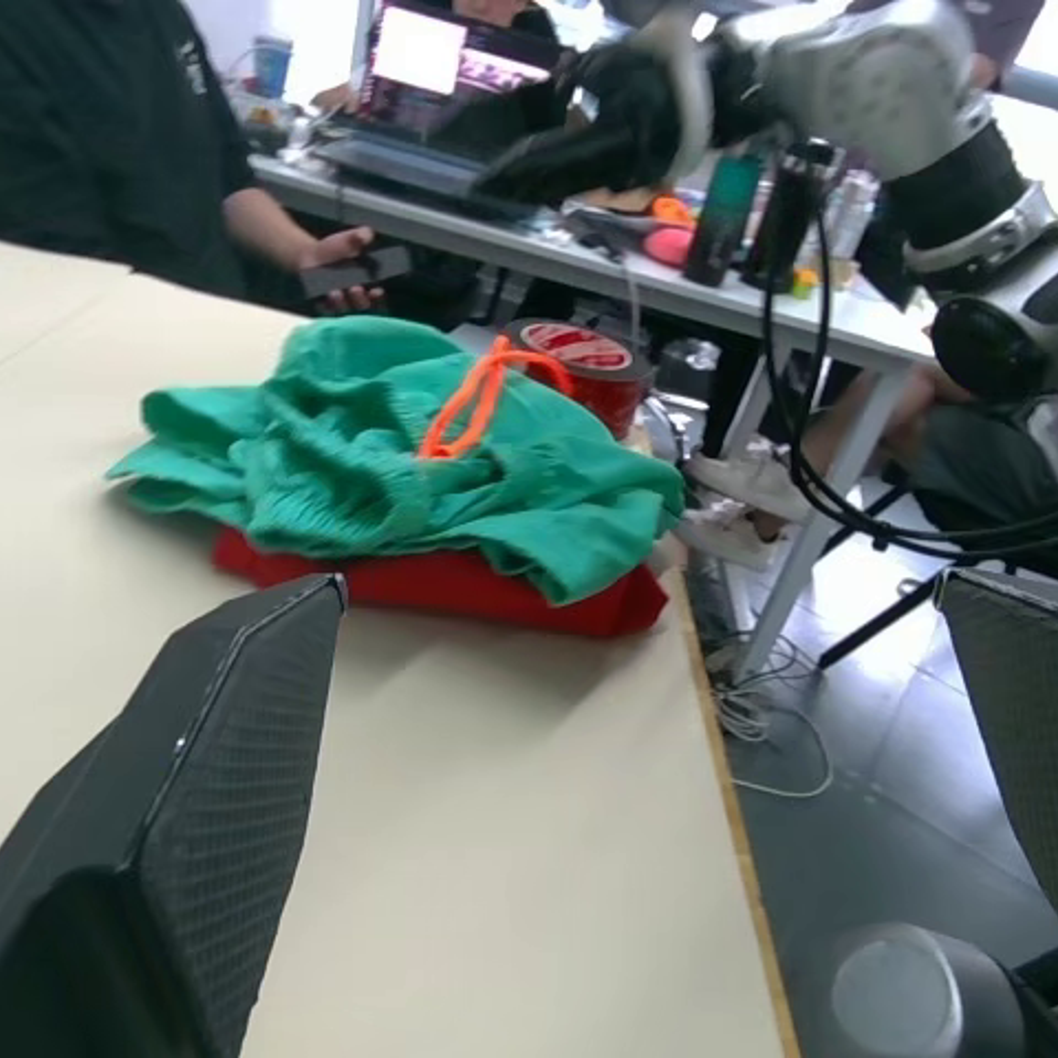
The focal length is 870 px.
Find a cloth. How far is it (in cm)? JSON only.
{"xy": [298, 461], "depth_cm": 36.7}
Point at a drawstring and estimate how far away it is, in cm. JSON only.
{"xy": [481, 391], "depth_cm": 42.5}
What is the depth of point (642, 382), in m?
0.562
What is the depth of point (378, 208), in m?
1.010
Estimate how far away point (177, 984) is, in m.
0.059
